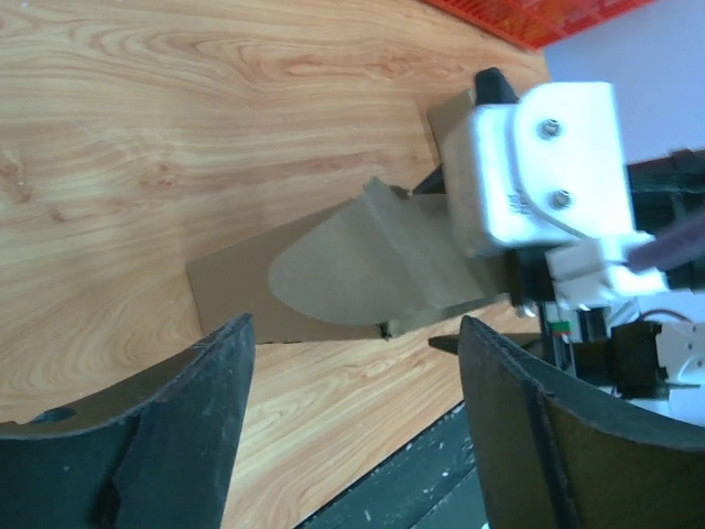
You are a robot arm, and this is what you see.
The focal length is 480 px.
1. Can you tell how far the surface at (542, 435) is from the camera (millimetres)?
The depth of the surface at (542, 435) is 80 mm.
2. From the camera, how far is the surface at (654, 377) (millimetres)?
Relative to the camera, the surface at (654, 377) sits at a depth of 499 mm.
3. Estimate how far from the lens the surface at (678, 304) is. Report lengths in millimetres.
Seen from the camera, the surface at (678, 304) lies at a depth of 793 mm.
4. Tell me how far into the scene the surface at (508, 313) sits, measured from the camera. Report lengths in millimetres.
From where the picture was taken, the surface at (508, 313) is about 577 mm away.
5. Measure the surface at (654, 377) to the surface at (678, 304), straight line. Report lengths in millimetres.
The direct distance between the surface at (654, 377) and the surface at (678, 304) works out to 377 mm.
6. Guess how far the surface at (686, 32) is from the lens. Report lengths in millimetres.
The camera is separated from the surface at (686, 32) by 695 mm.
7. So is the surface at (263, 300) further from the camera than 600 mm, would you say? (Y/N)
N
